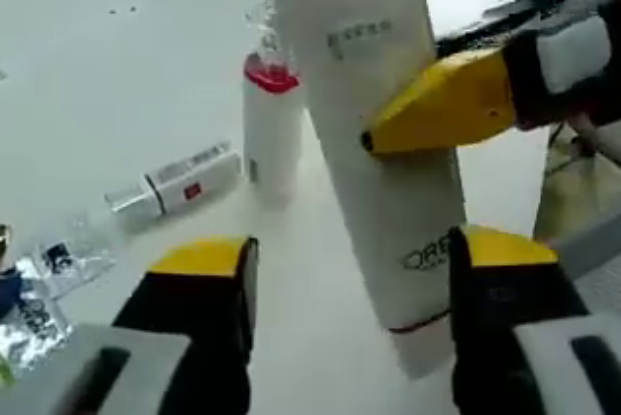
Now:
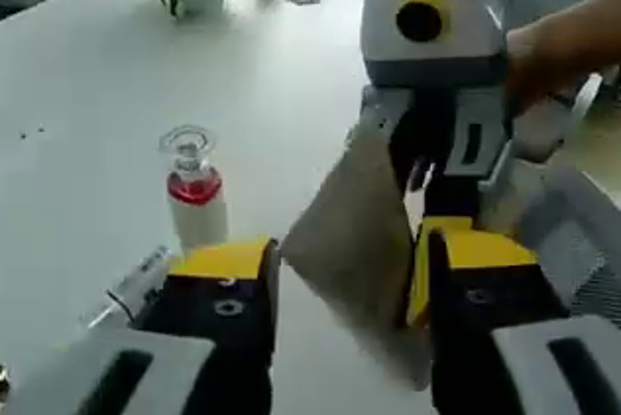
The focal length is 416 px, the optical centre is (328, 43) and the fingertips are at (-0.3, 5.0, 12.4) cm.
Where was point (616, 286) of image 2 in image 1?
out of view
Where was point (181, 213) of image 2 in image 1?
[254, 100]
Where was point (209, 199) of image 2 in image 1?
[287, 88]
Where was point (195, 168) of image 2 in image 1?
[278, 52]
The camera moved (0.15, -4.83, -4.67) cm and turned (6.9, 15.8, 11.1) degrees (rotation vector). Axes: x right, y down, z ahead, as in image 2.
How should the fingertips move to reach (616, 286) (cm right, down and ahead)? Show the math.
Match in image 1: out of view, so can't triangulate
Depth by eye: about 21.1 cm
Right of the camera: about 21.2 cm
Down from the camera: about 17.9 cm
Offset = (right, down, depth) - fingertips = (21.2, 17.9, 21.1) - (-0.3, 5.0, 12.4) = (21.5, 12.9, 8.7) cm
Would the fingertips close on that exact spot? no
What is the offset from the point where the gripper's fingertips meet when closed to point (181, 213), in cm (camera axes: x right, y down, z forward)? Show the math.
Match in image 1: (254, 100)
Lens distortion: too large to triangulate
Depth by eye: about 30.1 cm
Right of the camera: about -11.9 cm
Down from the camera: about 13.7 cm
Offset = (right, down, depth) - fingertips = (-11.9, 13.7, 30.1) - (-0.3, 5.0, 12.4) = (-11.6, 8.7, 17.7) cm
Would the fingertips close on that exact spot? no
